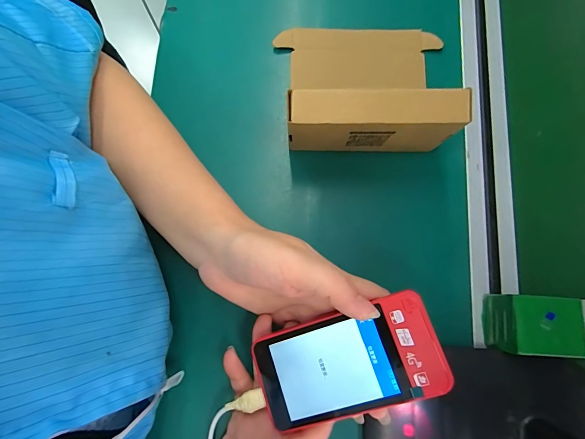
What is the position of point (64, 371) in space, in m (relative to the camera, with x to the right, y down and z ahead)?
(-0.116, 0.078, 0.175)

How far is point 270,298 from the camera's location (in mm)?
244

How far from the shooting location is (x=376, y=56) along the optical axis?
34.6cm

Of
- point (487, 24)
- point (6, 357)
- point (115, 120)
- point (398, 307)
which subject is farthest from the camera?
point (487, 24)

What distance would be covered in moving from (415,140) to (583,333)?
0.18 m

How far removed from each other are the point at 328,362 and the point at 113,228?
6.48 inches

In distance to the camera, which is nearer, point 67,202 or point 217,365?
point 67,202

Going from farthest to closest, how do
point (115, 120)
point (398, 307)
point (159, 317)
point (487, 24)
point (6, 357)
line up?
point (487, 24)
point (115, 120)
point (159, 317)
point (398, 307)
point (6, 357)

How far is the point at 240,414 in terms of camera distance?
0.854 feet

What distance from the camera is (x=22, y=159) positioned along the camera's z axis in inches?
7.06

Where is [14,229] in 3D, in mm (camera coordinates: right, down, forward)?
(-140, 5, 173)

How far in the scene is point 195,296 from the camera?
287mm

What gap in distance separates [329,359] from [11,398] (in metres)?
0.17

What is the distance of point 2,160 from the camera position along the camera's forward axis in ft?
0.56

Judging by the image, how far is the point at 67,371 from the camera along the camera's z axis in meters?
0.18

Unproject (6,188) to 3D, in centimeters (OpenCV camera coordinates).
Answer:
(-14.1, -1.5, 16.9)

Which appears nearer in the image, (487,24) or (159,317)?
(159,317)

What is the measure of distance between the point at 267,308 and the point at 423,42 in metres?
0.29

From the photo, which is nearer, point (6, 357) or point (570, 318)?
point (6, 357)

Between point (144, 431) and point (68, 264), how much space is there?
113 mm

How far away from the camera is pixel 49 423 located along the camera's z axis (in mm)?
165

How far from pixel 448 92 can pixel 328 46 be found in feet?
0.50

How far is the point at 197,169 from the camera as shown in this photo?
0.26m
